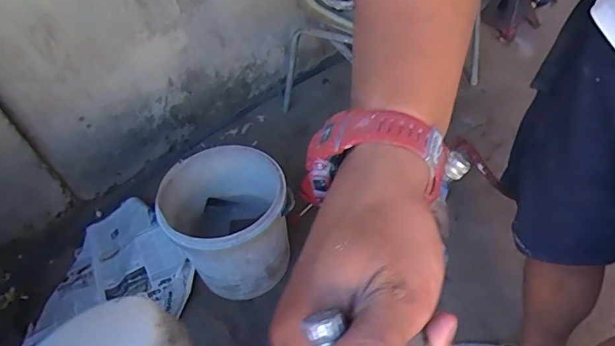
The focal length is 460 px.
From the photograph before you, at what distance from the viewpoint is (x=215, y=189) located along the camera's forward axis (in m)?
1.183

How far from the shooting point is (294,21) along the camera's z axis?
152.4 centimetres

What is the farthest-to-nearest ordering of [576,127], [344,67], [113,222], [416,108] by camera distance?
[344,67] → [113,222] → [576,127] → [416,108]

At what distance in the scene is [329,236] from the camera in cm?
19.9

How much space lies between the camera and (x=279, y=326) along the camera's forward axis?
184 millimetres

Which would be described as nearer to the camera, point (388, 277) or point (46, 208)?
point (388, 277)

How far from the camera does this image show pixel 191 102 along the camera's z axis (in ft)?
4.644

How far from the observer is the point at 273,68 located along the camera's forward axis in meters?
1.563

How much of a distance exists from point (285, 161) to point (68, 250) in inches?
25.88

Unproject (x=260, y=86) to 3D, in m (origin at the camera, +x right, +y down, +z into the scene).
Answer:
(-0.160, -0.295, 1.567)

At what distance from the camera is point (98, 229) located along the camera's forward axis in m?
1.279

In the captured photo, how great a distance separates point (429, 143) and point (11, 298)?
130.3 cm

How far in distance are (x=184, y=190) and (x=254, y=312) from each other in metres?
0.350

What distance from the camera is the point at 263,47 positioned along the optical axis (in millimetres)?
1482

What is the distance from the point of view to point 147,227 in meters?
1.232

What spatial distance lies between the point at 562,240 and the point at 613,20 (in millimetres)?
318

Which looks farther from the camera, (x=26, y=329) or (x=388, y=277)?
(x=26, y=329)

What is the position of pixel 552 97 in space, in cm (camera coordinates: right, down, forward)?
(30.7, -9.5, 57.4)

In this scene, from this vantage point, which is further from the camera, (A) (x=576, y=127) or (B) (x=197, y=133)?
(B) (x=197, y=133)

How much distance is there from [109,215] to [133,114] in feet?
0.975

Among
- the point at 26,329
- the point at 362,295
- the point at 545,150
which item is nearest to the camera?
the point at 362,295

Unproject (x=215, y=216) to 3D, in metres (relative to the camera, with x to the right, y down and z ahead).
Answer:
(-0.241, 0.112, 1.198)

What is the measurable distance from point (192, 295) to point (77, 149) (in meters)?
0.491
